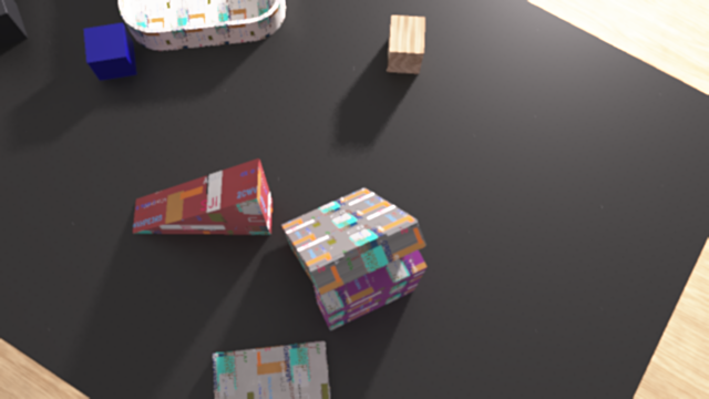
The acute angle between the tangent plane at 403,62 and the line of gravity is 0°.
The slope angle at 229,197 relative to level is 41°.
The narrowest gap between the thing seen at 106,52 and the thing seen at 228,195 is 15.9 cm.
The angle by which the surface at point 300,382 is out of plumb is 90°.
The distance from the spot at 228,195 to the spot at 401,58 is 27.7 cm.
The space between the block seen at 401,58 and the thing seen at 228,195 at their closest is 21.5 cm.
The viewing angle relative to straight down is 17°.
